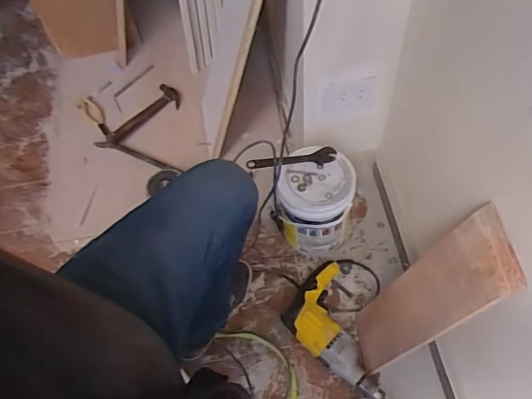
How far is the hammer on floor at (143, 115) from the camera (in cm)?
134.5
